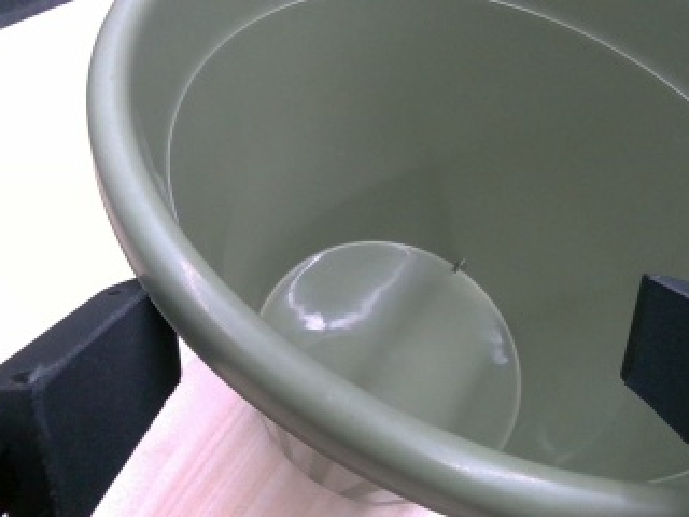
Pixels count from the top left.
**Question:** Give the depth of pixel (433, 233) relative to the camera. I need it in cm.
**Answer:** 23.2 cm

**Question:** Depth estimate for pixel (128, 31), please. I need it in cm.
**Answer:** 10.4 cm

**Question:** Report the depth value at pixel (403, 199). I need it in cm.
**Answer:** 22.7 cm

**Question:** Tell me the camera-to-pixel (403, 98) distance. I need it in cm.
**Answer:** 20.5 cm

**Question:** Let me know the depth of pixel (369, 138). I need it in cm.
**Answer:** 21.1 cm

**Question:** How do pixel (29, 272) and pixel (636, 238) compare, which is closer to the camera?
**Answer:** pixel (636, 238)

